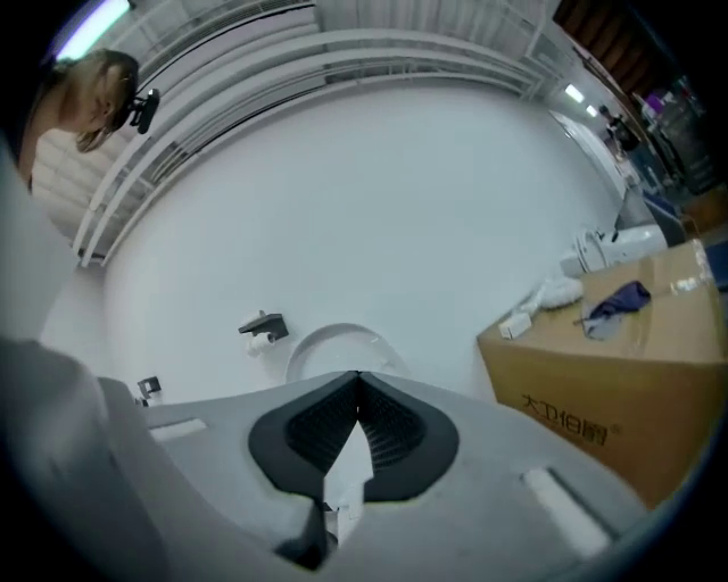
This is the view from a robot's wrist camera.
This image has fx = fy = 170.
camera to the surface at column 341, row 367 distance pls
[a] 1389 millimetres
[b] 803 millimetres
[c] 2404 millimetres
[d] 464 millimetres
d
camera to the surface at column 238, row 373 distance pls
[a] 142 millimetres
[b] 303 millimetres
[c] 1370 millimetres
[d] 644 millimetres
d
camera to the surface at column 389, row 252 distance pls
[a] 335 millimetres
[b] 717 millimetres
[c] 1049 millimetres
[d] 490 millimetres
b
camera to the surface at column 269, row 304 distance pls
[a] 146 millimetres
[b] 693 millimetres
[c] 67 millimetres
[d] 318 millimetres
b
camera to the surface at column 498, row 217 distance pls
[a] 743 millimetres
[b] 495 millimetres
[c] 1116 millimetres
a
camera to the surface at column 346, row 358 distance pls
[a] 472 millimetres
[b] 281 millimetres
a
